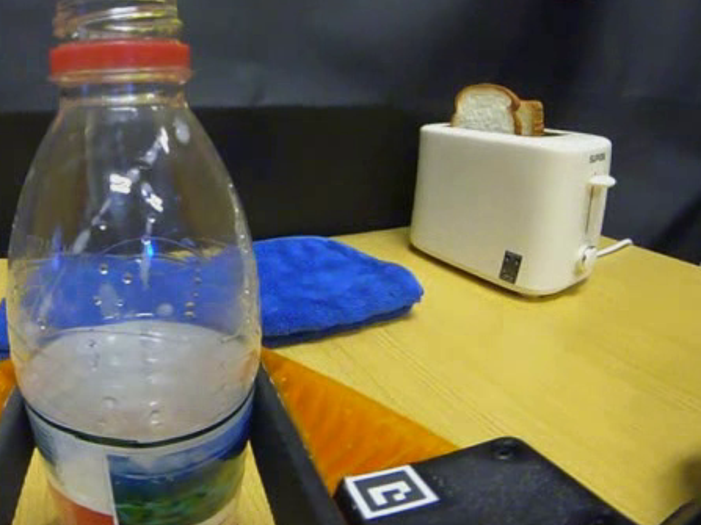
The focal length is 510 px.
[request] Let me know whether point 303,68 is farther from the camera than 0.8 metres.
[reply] no
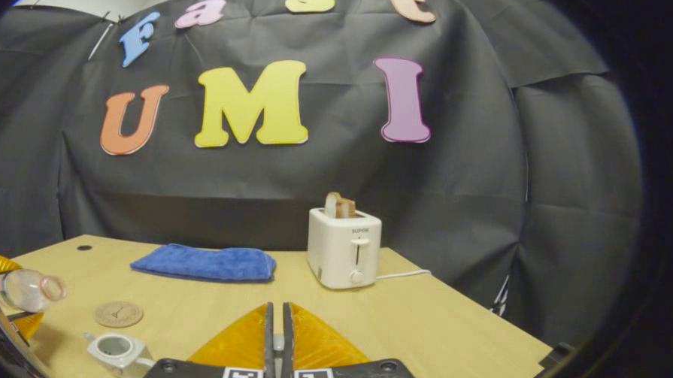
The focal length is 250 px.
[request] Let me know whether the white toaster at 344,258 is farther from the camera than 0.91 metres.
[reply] no
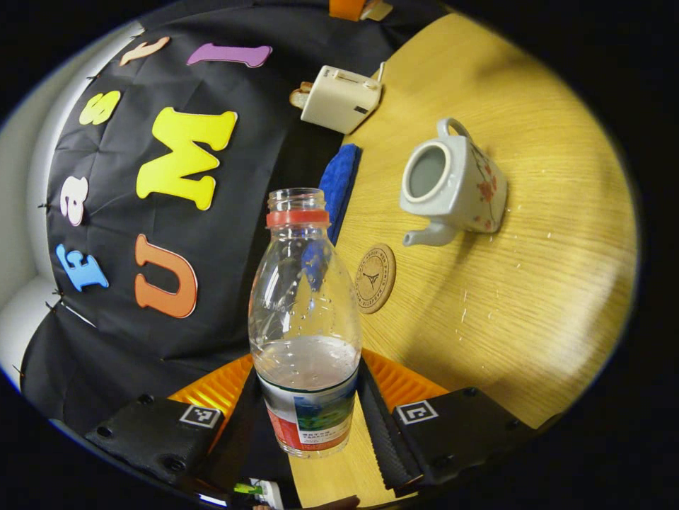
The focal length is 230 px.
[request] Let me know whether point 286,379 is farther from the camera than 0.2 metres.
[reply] no
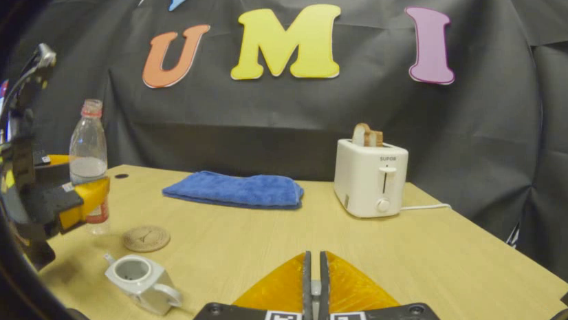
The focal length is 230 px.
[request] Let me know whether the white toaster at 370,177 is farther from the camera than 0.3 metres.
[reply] yes
